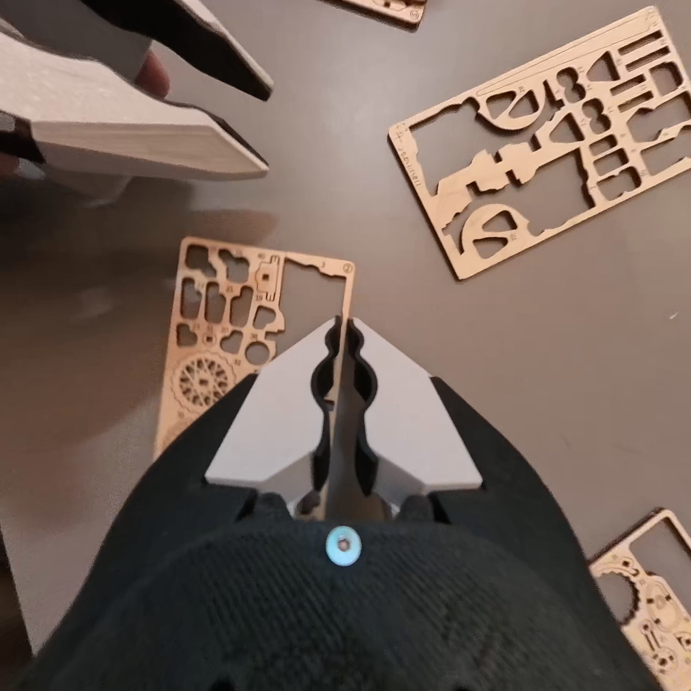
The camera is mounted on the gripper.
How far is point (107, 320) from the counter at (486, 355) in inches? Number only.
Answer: 8.0
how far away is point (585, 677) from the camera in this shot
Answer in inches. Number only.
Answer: 1.5
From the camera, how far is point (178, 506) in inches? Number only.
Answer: 2.3
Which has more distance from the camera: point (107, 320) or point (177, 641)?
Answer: point (107, 320)
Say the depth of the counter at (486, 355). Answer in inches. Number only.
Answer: 6.3
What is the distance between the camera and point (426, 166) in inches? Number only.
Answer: 6.2
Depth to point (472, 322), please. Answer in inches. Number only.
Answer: 6.3
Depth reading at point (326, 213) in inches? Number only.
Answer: 6.1
